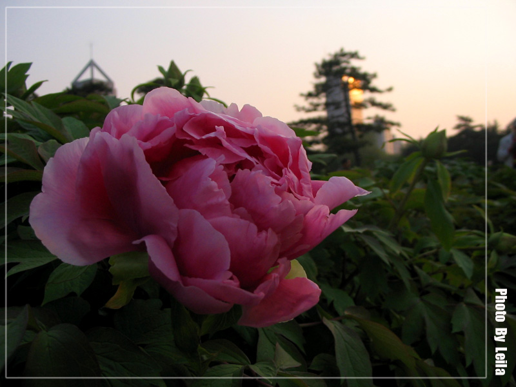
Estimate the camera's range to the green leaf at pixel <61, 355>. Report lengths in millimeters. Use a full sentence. The green leaf at pixel <61, 355> lies at roughly 319 mm from the camera.
